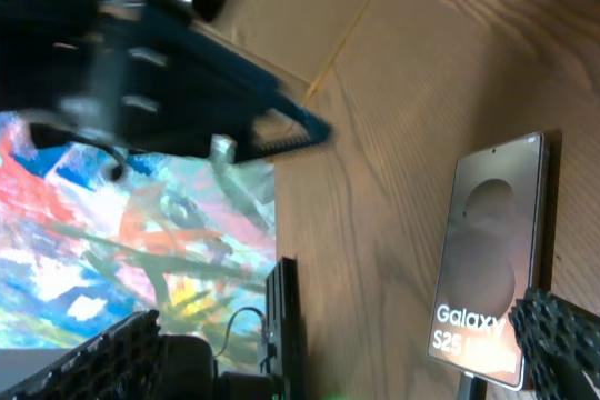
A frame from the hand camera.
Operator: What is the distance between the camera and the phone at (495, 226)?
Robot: 250 mm
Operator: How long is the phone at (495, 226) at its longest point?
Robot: 160 mm
